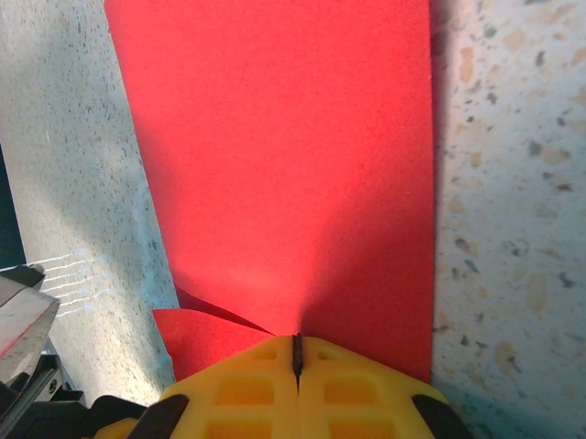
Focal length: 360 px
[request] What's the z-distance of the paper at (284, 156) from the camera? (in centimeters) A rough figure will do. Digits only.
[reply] 8
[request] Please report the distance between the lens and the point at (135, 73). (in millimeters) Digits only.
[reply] 124
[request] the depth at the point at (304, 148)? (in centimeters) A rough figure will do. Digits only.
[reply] 8
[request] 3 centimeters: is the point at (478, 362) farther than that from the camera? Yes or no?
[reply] yes
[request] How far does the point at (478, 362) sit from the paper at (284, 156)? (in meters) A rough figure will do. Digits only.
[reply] 0.06
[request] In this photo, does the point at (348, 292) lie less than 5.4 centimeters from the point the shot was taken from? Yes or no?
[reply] no
